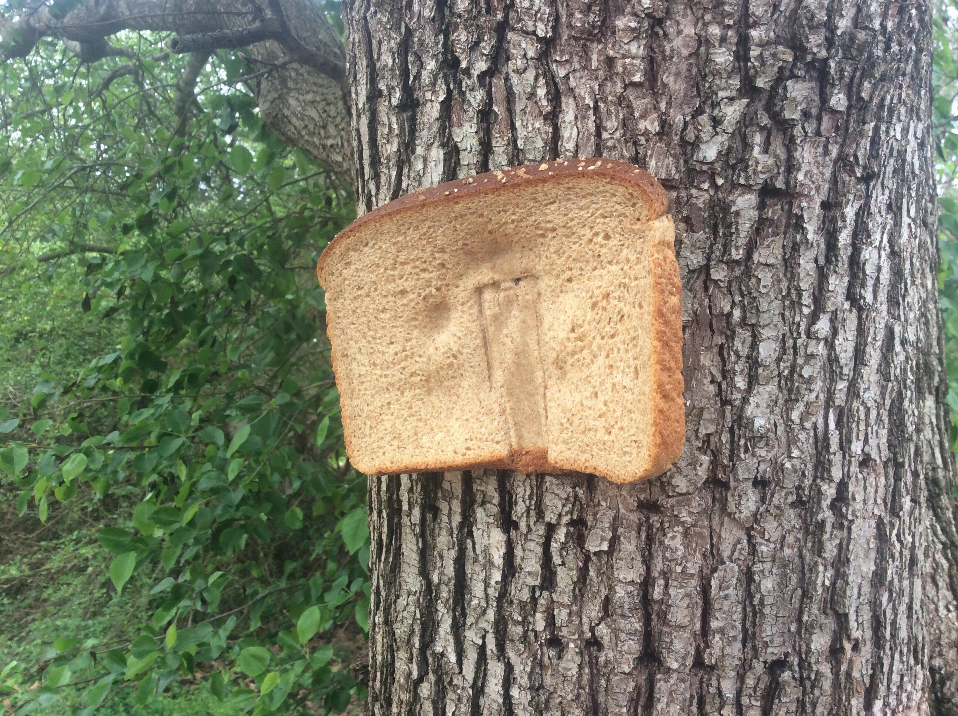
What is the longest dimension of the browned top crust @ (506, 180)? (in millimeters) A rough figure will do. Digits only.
109
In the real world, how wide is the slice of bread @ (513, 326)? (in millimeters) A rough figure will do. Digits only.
121
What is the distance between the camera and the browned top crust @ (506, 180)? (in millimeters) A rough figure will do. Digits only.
256
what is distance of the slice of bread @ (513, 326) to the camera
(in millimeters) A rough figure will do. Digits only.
269
